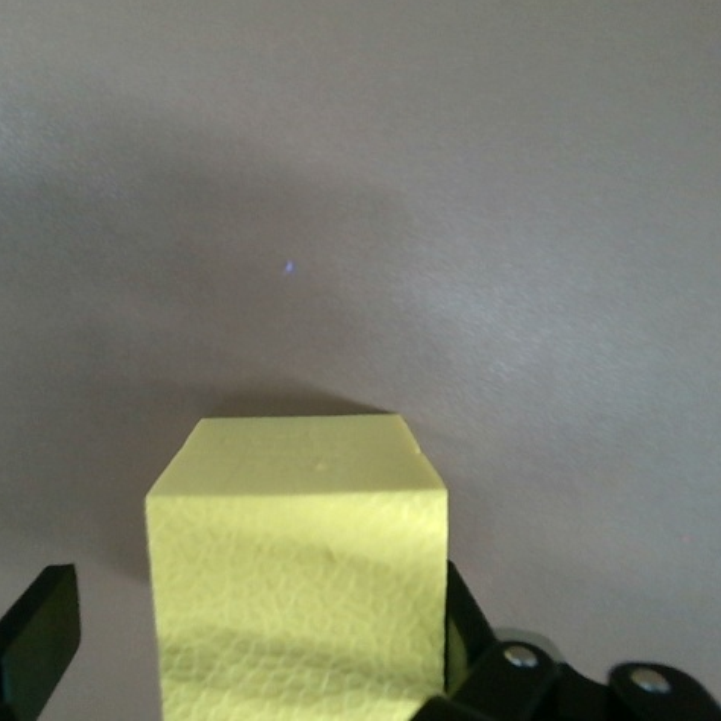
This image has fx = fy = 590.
<question>Estimate the gripper-frame move that brings the fingertips to the yellow block. In centimetres, please. Return JSON. Count left and down and forward as positive.</question>
<answer>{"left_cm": -1.2, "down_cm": -3.2, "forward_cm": -4.7}</answer>
